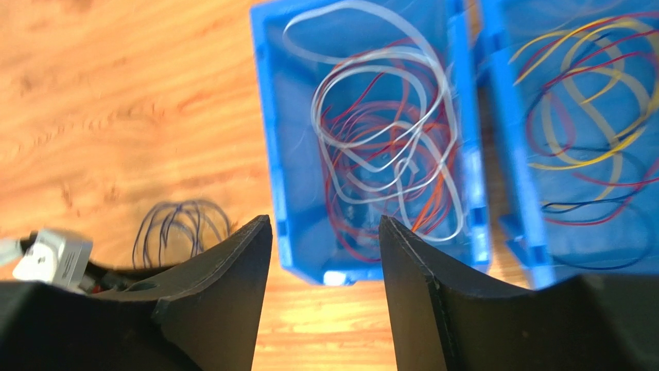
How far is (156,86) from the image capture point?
0.421 meters

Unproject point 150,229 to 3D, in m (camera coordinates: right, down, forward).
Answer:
(-0.235, 0.061, 0.442)

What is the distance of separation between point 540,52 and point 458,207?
0.153 meters

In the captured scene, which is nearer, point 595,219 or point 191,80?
point 595,219

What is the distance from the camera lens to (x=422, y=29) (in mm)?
261

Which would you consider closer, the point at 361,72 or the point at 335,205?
the point at 361,72

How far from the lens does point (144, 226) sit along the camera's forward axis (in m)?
0.445

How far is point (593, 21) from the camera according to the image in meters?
0.273

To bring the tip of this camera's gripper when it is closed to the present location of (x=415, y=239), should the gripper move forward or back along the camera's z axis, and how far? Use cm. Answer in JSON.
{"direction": "back", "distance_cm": 4.0}

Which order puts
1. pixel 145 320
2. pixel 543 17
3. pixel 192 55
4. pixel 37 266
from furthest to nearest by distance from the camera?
pixel 192 55 > pixel 543 17 > pixel 37 266 > pixel 145 320

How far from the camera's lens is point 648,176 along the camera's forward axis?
10.73 inches

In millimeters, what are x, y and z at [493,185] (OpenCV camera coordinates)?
(158, 1, 311)

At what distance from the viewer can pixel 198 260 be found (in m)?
0.094

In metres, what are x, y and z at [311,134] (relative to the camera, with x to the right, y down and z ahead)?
(-0.014, -0.048, 0.320)

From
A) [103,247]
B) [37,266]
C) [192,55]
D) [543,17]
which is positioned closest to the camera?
[37,266]

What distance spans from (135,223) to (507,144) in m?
0.451

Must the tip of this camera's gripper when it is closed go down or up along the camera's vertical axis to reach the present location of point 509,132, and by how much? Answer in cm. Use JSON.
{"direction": "up", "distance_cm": 5.0}

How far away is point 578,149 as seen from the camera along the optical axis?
11.26 inches

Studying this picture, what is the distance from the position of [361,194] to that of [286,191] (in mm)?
110

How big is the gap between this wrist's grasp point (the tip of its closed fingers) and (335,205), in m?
0.200

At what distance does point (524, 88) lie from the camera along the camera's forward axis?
0.964ft

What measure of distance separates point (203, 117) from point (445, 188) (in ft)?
0.951

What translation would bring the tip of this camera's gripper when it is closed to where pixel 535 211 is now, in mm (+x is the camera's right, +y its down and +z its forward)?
(131, -1, 55)

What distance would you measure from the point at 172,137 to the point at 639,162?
0.479 m

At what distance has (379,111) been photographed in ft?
1.081

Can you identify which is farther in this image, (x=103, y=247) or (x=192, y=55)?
(x=103, y=247)

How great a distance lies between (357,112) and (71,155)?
426mm
